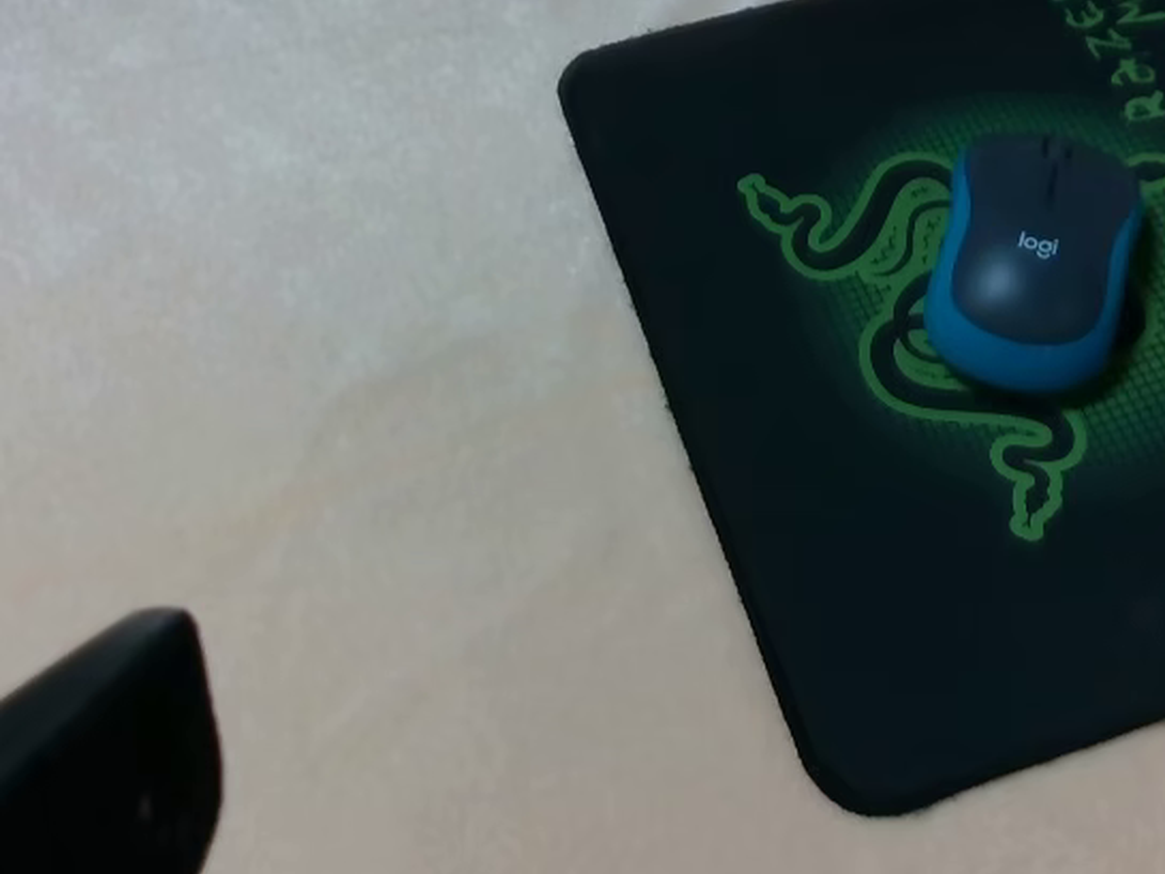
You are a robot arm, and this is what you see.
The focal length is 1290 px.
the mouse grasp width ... 2.1 inches
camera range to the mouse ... 14.5 inches
